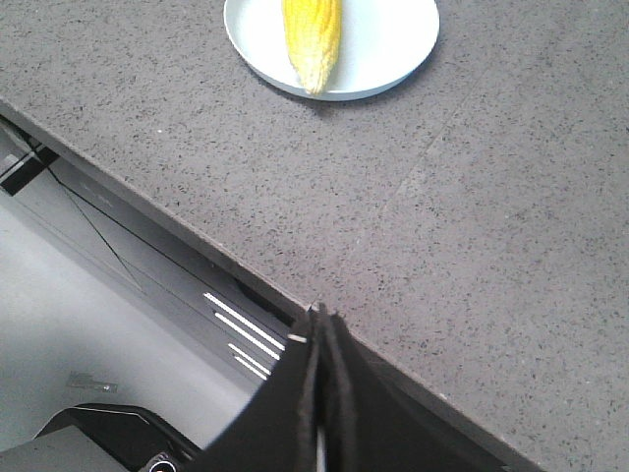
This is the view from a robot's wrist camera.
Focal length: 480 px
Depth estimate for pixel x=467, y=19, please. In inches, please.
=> 18 in
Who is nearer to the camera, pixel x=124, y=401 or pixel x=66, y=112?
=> Pixel x=66, y=112
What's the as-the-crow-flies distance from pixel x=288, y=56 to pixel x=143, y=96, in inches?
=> 5 in
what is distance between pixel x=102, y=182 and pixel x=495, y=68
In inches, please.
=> 13 in
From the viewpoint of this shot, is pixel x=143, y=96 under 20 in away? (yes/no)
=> Yes
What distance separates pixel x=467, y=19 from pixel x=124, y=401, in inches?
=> 41 in
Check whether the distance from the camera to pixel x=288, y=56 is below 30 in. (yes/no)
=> Yes
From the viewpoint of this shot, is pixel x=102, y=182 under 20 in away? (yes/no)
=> Yes
